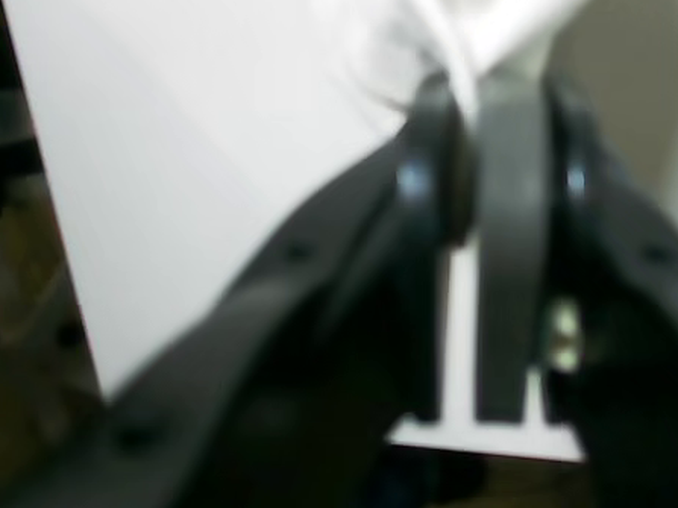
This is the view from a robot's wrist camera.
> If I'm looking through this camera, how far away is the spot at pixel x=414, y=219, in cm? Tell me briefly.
The spot at pixel x=414, y=219 sits 9.5cm from the camera.
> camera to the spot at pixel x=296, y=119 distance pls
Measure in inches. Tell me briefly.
The spot at pixel x=296, y=119 is at a depth of 10.8in.
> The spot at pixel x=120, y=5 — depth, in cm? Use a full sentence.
Along the camera's viewing axis, the spot at pixel x=120, y=5 is 31.3cm out.
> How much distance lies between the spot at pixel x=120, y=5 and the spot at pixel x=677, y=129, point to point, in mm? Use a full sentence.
The vector from the spot at pixel x=120, y=5 to the spot at pixel x=677, y=129 has a length of 211mm.
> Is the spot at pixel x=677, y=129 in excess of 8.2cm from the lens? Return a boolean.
true
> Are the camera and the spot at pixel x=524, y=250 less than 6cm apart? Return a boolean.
false
